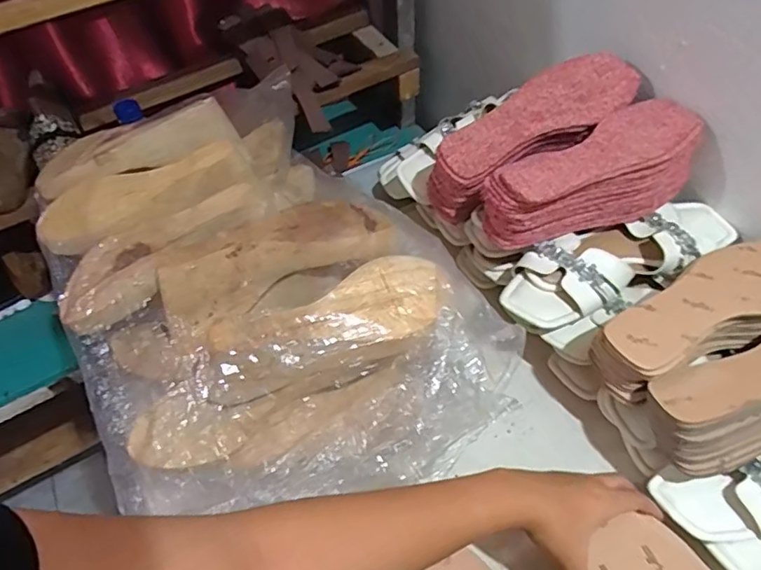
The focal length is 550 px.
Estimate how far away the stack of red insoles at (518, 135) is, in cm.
63.2
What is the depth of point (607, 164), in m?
0.549
